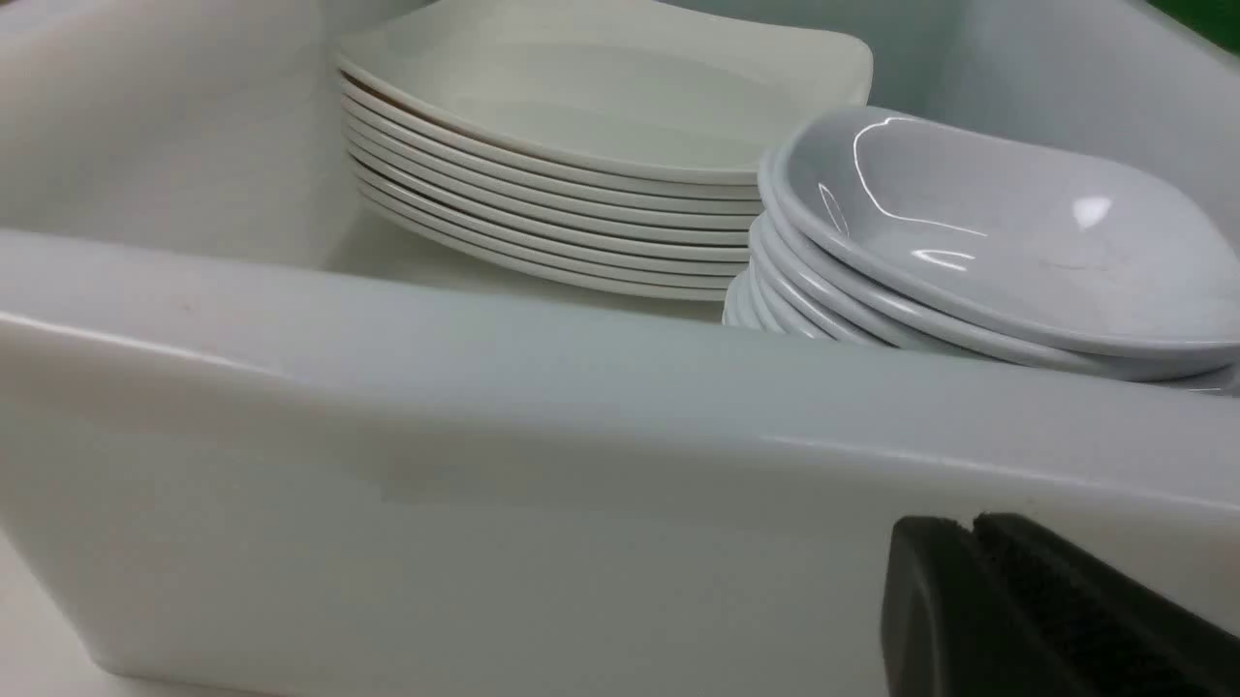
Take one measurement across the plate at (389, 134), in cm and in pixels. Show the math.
True size ≈ 15.8 cm
Opposite edges: (352, 127), (707, 217)
Apparent size = √((707 - 352)² + (217 - 127)²) = 366 px
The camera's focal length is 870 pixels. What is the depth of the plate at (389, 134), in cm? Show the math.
Distance = focal length × true size / apparent size = 870 × 15.8 / 366 = 37.6 cm
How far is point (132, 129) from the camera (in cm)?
27.2
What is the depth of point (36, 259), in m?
0.141
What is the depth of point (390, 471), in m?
0.144
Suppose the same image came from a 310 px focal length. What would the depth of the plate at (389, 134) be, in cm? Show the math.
Distance = focal length × true size / apparent size = 310 × 15.8 / 366 = 13.4 cm
